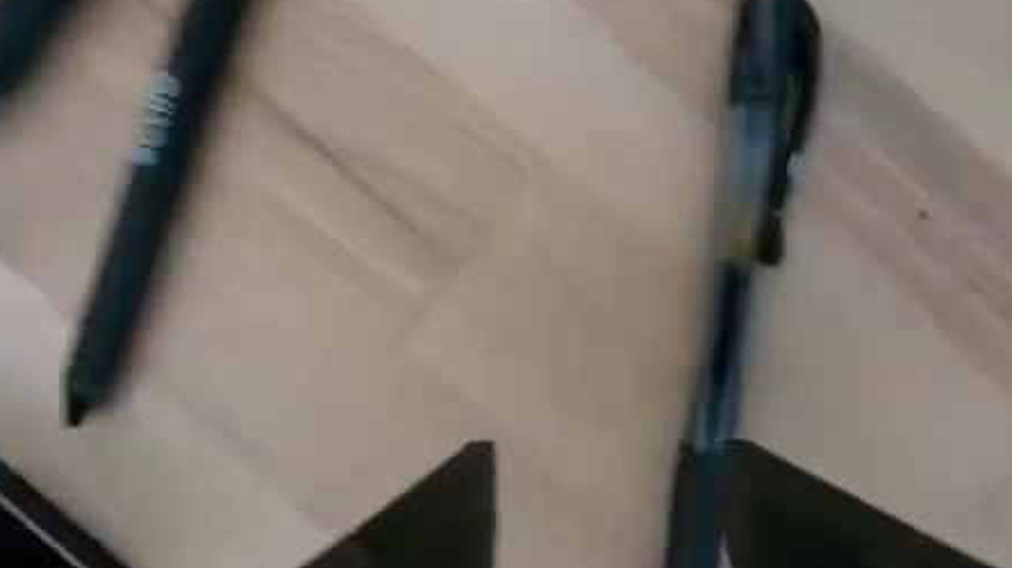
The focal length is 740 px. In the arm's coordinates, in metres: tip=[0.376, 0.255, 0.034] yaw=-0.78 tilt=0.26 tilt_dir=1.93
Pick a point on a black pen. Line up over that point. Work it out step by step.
Black pen: at (171, 107)
Spot straight below the gripper: (632, 399)
Gap right in the picture ≈ -0.087 m
Gap up in the picture ≈ 0.054 m
Picture right, in the arm's axes = (cos(yaw), sin(yaw)) = (cos(-0.78), sin(-0.78)) = (0.711, -0.703)
Picture up, in the arm's axes = (-sin(yaw), cos(yaw)) = (0.703, 0.711)
Move = gap right × picture right + gap up × picture up = -0.087 × (0.711, -0.703) + 0.054 × (0.703, 0.711) = (-0.024, 0.100) m
Target = tip + move = (0.376, 0.255) + (-0.024, 0.100) = (0.352, 0.355) m
Length of the move = √((-0.024)² + 0.100²) = 0.103 m
Already lined up (within 0.02 m)? 0.103 ≥ 0.02, so no
